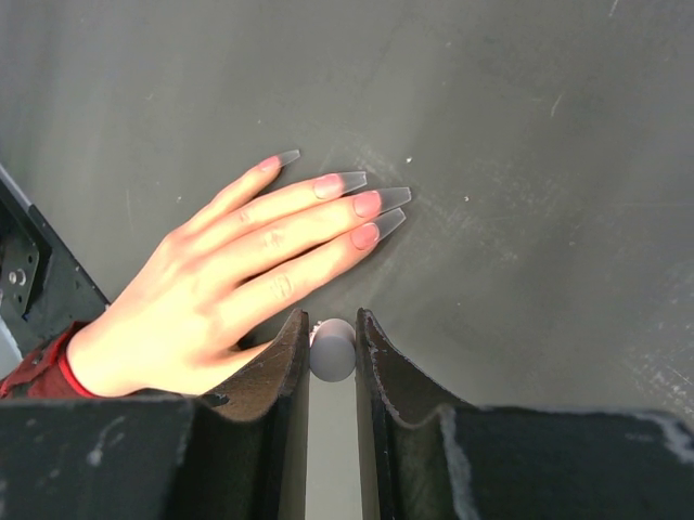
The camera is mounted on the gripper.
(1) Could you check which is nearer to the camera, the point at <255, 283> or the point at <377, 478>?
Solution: The point at <377, 478>
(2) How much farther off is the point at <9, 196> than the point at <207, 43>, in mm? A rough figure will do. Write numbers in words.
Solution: One hundred twenty-eight millimetres
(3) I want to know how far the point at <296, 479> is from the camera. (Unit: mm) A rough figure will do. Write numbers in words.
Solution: Seventy-five millimetres
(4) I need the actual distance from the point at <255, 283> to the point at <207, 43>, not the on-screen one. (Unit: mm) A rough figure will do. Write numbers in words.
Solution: One hundred thirty-four millimetres
